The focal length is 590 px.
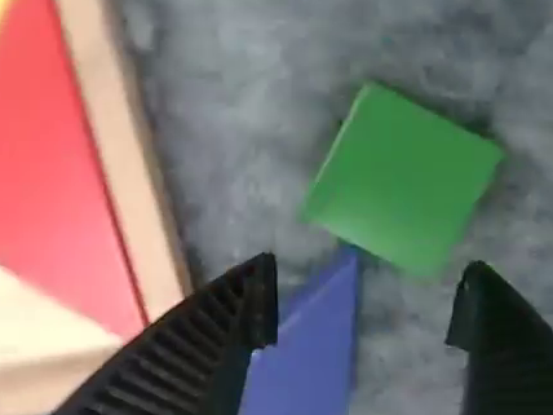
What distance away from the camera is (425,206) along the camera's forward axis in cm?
13.3

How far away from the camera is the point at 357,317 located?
154 millimetres

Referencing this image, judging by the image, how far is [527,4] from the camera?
0.13 metres

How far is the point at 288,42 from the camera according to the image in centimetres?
13.5

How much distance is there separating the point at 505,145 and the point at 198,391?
0.09 m

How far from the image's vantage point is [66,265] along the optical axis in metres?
0.15

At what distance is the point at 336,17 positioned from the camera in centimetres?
13.2

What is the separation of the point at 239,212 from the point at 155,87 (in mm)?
37

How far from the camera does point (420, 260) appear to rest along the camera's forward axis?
136mm

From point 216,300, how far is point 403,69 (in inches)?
2.67

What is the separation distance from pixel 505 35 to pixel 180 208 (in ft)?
0.29

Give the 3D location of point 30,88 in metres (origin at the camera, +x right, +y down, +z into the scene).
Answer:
(-0.056, -0.027, 0.135)

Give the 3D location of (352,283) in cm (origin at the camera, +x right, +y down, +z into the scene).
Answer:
(1.8, 1.8, 13.9)

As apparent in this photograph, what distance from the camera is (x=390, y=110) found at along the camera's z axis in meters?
0.13

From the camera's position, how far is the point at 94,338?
0.16 m

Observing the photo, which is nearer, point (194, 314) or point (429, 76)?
point (194, 314)

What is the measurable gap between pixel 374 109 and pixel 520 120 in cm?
3.5

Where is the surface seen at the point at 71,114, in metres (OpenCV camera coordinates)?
(-0.047, -0.021, 0.136)

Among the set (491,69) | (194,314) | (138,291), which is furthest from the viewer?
(138,291)

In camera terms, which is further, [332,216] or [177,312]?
[332,216]

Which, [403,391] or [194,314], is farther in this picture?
[403,391]

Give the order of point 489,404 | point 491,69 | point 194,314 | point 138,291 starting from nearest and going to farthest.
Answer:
point 489,404 → point 194,314 → point 491,69 → point 138,291

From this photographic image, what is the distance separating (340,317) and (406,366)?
2.9cm
